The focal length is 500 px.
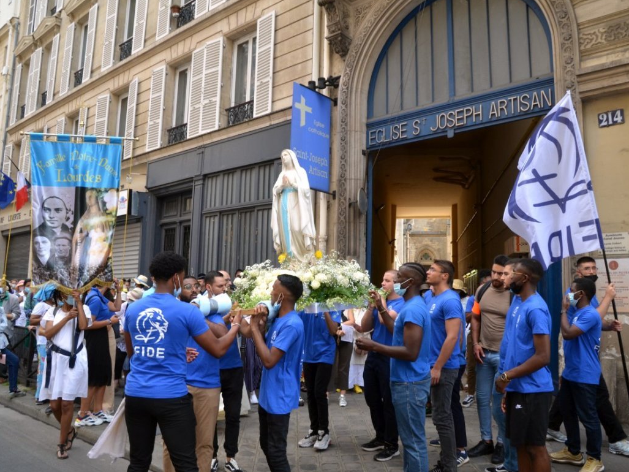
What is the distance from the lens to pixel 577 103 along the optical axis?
705cm

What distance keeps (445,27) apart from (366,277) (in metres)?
6.43

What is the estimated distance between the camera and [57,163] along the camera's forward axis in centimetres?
658

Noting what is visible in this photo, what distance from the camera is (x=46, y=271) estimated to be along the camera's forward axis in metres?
6.04

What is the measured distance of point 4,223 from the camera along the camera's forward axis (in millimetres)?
21634

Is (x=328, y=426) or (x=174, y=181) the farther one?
(x=174, y=181)

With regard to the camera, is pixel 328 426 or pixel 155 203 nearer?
pixel 328 426

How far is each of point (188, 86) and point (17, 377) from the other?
28.5ft

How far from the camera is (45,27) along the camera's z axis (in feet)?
66.4

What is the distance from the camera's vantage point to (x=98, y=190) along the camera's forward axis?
6.64m

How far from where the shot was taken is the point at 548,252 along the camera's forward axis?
5.23 meters

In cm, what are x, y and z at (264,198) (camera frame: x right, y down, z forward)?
(-114, -86, 1149)

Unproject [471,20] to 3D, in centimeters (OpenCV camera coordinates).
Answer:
(282, -386, 897)

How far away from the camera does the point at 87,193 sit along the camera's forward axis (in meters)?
6.60

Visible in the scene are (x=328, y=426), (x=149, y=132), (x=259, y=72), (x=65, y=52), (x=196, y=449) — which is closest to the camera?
(x=196, y=449)

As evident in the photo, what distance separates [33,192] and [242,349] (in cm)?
352

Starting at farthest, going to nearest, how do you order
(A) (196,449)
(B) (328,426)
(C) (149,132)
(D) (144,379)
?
1. (C) (149,132)
2. (B) (328,426)
3. (A) (196,449)
4. (D) (144,379)

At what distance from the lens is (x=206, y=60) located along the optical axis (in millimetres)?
13094

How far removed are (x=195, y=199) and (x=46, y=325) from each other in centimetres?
715

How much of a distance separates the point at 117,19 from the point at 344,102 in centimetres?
1033

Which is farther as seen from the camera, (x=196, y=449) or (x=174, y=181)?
(x=174, y=181)

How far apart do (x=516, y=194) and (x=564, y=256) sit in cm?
85

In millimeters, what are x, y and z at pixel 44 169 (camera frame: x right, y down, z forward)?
(-3459, -852, 6528)
